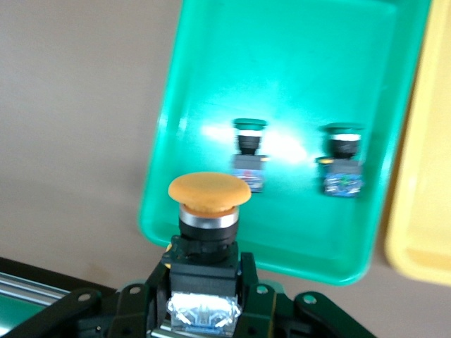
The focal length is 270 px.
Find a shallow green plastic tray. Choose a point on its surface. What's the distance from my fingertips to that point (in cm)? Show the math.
Where the fingertips would meet: at (209, 269), depth ≈ 16.4 cm
Shallow green plastic tray: at (303, 66), depth ≈ 30.7 cm
Ahead = object depth - fingertip depth = 30.7 - 16.4 = 14.3 cm
Right of the fingertips ≈ 9.7 cm
Down from the fingertips ≈ -17.7 cm
Distance = √(ahead² + right² + down²) = √(14.3² + 9.7² + (-17.7)²) = 24.7 cm
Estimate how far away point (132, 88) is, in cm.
31.8
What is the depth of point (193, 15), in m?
0.30
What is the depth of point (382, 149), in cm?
28.9
